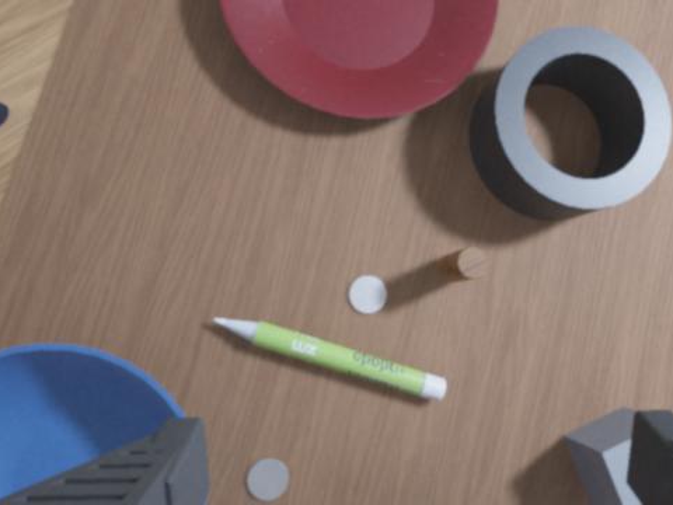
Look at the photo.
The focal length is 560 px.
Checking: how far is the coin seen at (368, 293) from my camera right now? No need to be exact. 34 cm
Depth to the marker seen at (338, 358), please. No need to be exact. 33 cm
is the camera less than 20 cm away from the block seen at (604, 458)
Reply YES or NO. NO
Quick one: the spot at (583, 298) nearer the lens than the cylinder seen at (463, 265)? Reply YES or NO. NO
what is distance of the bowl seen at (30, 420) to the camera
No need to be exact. 32 cm
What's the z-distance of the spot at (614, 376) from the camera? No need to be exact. 35 cm
